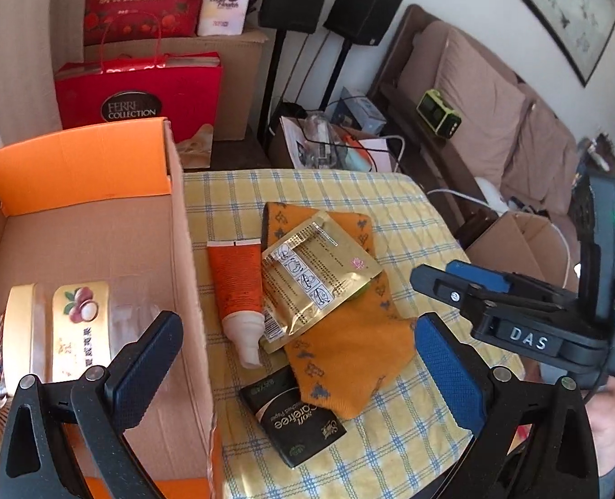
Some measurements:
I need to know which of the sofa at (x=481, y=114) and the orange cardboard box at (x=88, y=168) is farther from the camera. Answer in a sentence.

The sofa is the farther one.

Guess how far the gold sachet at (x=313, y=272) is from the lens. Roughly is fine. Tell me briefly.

Looks like 25 cm.

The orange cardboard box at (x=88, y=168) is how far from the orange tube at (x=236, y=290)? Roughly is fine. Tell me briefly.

Best guess: 20 cm.

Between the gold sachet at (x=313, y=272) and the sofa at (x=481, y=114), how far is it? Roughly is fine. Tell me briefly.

Around 95 cm.

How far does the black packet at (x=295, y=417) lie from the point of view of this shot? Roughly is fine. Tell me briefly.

Maybe 18 cm.

